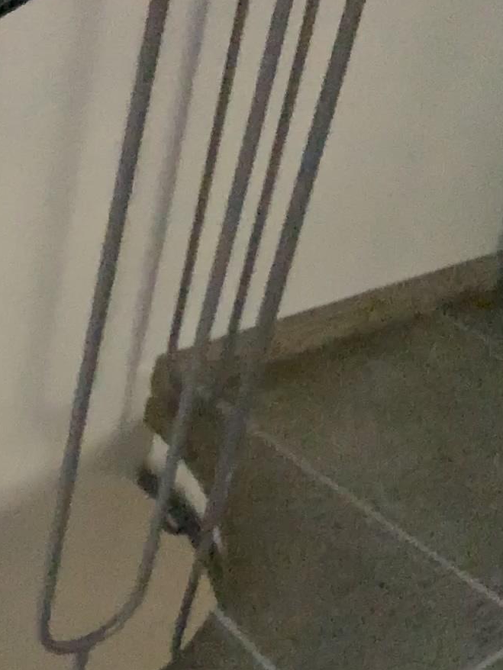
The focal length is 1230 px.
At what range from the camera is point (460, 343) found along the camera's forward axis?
243 cm

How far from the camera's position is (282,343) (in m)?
2.20

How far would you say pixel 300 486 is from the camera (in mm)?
1832

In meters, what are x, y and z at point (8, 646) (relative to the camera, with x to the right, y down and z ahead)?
(-0.41, 0.53, 2.02)

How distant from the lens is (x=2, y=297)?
5.55 feet

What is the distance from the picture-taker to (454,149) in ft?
7.68

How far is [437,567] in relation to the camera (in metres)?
1.76

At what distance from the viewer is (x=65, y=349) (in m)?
1.80

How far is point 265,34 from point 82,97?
530 mm

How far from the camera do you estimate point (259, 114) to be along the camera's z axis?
1.39 m

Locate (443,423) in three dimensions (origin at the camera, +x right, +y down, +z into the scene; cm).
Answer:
(33, 15, 213)

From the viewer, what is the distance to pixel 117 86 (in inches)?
63.8

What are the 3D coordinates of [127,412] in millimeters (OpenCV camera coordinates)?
(-200, 125, 1985)
